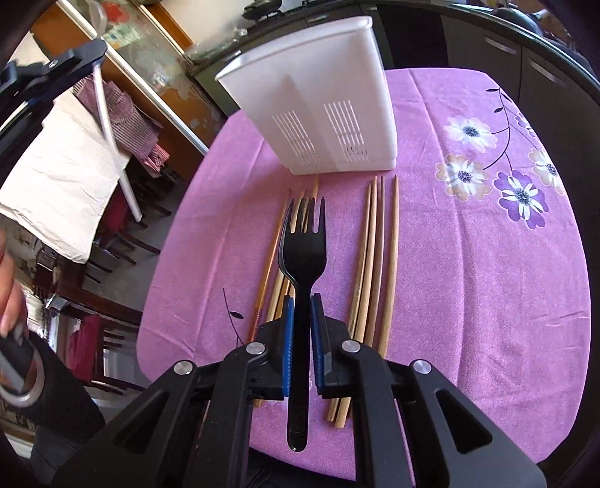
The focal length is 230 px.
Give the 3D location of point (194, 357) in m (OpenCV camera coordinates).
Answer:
(-0.124, 0.131, 0.233)

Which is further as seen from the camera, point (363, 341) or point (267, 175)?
point (267, 175)

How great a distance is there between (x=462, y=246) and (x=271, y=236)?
0.652ft

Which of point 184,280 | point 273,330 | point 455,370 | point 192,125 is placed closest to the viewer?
point 273,330

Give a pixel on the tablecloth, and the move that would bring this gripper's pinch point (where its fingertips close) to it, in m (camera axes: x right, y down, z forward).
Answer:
[488,282], offset (0.157, -0.008, 0.014)

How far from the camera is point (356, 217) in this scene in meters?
0.224

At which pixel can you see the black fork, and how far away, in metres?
(305,259), 0.130 metres

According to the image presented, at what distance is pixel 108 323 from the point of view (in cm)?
120.4

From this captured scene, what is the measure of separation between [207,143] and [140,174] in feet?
3.804

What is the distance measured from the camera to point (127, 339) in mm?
1431

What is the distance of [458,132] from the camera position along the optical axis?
211 mm

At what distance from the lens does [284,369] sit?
0.221 ft

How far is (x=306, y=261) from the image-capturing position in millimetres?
129

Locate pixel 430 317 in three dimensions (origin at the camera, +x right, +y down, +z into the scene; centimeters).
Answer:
(10.5, 5.6, 15.6)

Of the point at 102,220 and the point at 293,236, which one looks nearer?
the point at 293,236

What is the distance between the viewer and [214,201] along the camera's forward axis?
34.0cm

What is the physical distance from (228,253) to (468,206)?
274 mm

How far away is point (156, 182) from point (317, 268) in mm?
2520

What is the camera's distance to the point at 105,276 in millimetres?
2137

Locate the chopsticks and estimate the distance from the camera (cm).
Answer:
(377, 255), 19.5 cm
